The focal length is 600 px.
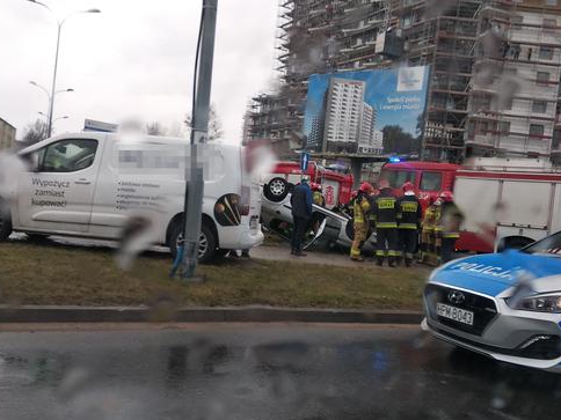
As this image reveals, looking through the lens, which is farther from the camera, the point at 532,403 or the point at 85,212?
the point at 85,212

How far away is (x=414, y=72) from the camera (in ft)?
81.4

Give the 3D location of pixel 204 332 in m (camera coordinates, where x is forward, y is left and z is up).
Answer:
(5.96, 0.76, -1.23)

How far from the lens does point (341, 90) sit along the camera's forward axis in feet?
63.6

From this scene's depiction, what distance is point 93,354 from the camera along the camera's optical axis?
486cm

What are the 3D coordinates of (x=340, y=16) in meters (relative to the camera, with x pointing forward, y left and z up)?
(10.13, -1.01, 3.28)

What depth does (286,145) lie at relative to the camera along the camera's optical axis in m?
8.22

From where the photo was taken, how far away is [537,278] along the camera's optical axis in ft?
15.9

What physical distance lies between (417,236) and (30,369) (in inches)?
380

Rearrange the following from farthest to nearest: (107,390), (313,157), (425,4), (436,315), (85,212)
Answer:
(313,157) → (85,212) → (425,4) → (436,315) → (107,390)

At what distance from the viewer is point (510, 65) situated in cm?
704

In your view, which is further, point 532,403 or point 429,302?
point 429,302

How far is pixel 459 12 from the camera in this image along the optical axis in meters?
8.97

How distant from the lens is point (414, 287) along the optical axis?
362 inches

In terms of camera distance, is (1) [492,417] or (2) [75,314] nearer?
(1) [492,417]

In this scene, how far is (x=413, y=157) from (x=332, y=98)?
10288 millimetres

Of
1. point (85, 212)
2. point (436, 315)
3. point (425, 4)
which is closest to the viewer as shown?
point (436, 315)

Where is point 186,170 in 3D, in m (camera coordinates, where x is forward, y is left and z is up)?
(7.66, 1.21, 0.51)

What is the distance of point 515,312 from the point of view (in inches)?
185

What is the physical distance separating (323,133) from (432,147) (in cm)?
414

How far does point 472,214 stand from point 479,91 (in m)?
8.95

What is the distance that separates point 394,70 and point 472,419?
20874mm

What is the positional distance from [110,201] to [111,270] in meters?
1.33
